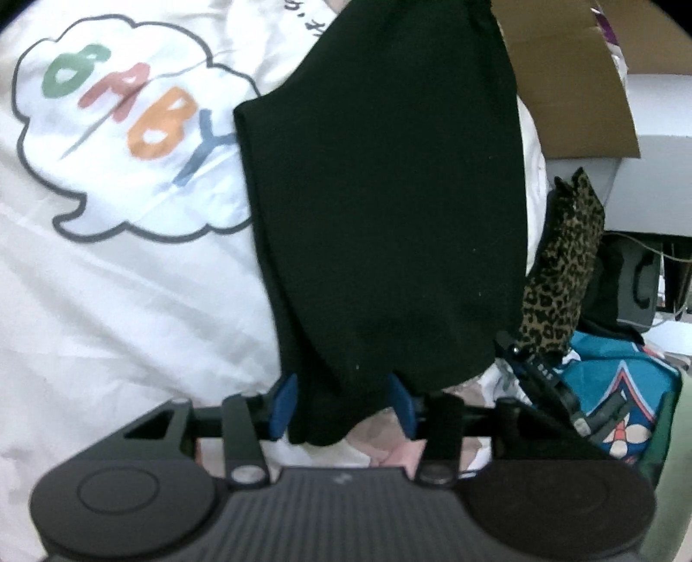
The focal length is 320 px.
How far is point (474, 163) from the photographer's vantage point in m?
0.287

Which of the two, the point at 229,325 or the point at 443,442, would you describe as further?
the point at 229,325

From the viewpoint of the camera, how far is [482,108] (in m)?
0.285

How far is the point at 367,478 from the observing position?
0.202 feet

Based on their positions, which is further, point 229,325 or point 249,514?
point 229,325

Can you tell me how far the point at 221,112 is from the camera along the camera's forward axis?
0.146 meters

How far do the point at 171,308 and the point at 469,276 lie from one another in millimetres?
265

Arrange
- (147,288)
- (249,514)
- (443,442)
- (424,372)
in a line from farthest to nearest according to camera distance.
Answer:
1. (424,372)
2. (147,288)
3. (443,442)
4. (249,514)

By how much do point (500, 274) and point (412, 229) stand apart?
163mm

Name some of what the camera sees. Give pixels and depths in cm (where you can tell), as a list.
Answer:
- flattened cardboard box (571, 87): 36.2 cm
- white bed cover (130, 303): 13.0 cm
- teal patterned cloth (619, 389)
- black garment (381, 195): 22.0 cm
- leopard-print garment (562, 268): 37.9 cm

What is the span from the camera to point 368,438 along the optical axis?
0.764 ft

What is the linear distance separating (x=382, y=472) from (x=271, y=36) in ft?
0.809

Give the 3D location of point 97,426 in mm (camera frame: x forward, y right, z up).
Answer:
(120, -130, -66)

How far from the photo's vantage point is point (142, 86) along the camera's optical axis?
0.370 feet

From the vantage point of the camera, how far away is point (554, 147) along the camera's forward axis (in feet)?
1.539

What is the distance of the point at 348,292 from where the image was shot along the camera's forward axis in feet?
0.692

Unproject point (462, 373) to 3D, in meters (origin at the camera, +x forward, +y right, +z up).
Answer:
(0.313, 0.126, -0.075)

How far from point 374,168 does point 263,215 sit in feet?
0.307
